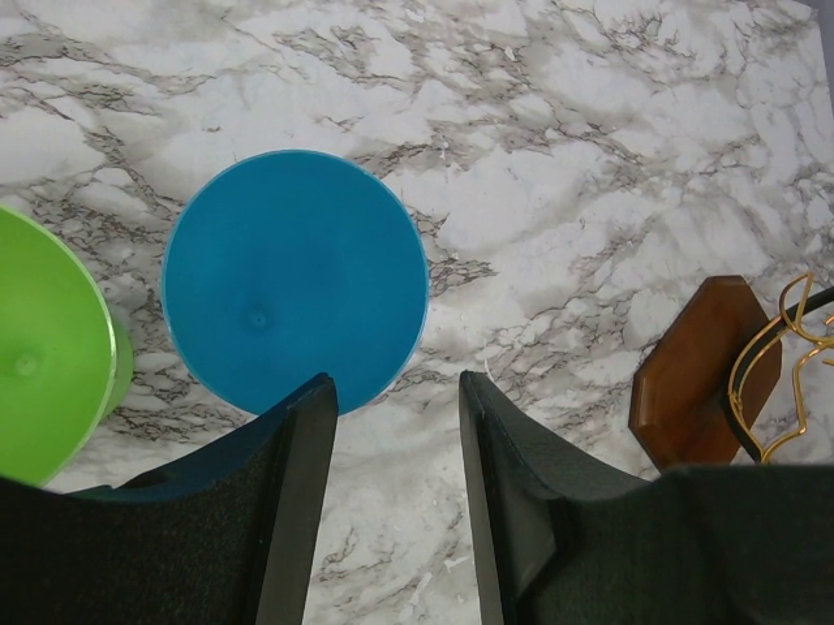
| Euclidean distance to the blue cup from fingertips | 7.8 centimetres |
